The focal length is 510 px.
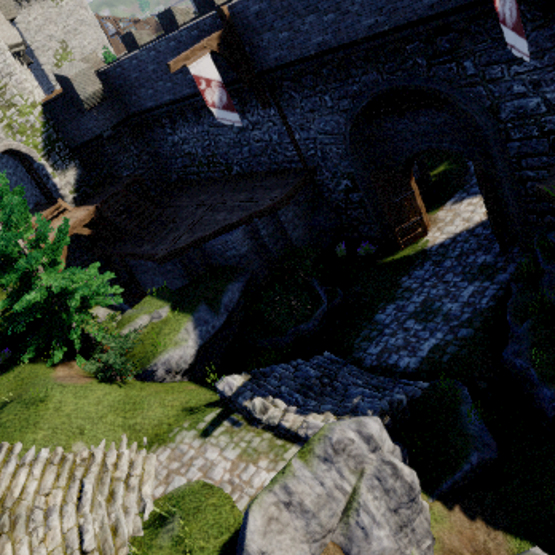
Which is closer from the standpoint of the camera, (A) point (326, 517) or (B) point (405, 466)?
(A) point (326, 517)

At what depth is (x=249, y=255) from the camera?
20.2 m

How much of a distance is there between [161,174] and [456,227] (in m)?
15.0

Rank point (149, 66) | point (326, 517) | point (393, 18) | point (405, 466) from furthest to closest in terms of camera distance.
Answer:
point (149, 66) > point (393, 18) > point (405, 466) > point (326, 517)

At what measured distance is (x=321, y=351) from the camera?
1728 centimetres

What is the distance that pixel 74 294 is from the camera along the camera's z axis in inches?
617

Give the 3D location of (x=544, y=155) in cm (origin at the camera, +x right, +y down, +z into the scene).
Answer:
(749, -363, 1570)

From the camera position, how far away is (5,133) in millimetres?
21468

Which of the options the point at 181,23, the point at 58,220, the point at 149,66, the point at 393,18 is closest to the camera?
the point at 393,18

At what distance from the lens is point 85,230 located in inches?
870

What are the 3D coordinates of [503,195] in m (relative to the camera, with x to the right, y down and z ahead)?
(7.39, -2.91, 18.31)

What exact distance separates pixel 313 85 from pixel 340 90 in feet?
3.52

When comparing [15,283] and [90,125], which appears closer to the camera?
[15,283]

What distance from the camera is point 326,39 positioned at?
16100 mm

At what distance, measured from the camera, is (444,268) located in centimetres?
1909

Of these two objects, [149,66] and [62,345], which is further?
[149,66]

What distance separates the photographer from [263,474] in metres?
11.5

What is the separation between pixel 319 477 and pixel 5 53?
2225cm

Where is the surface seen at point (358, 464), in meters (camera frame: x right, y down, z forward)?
(1.44, 3.51, 10.63)

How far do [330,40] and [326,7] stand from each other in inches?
41.3

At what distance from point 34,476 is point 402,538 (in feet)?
26.3

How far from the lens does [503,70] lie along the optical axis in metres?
14.6

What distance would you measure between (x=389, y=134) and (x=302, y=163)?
3697 mm
